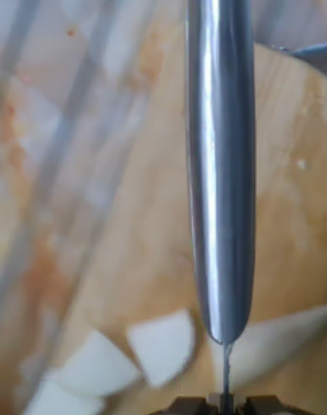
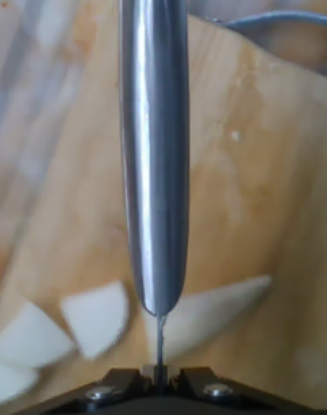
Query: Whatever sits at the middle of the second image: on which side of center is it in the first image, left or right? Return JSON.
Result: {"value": "right"}
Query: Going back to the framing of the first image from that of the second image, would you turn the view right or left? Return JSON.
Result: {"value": "left"}
